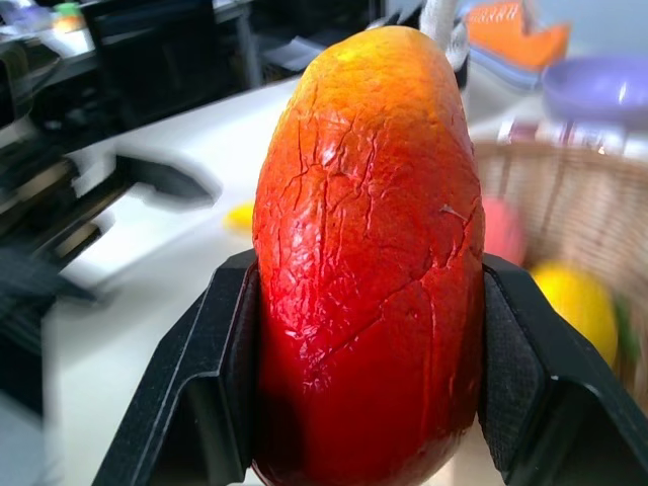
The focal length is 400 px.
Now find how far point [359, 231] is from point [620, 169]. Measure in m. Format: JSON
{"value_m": 0.231}
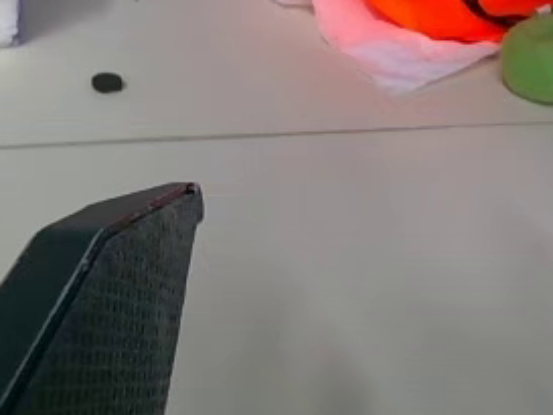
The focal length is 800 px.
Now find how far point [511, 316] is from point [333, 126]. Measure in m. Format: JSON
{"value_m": 0.108}
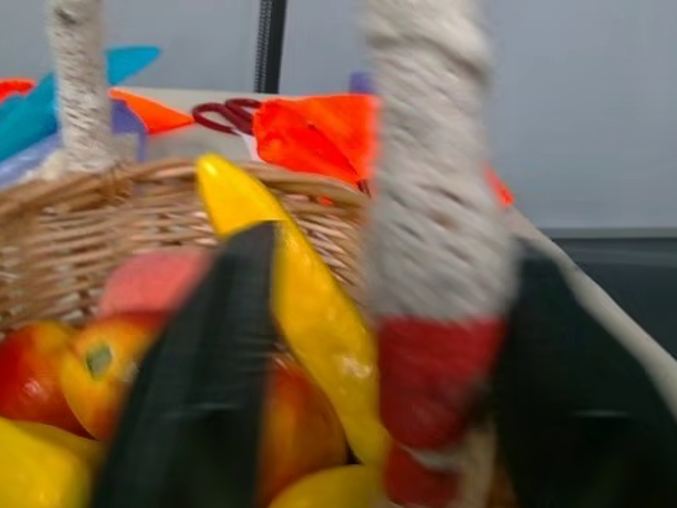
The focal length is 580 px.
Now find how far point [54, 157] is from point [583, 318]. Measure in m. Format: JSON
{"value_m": 0.234}
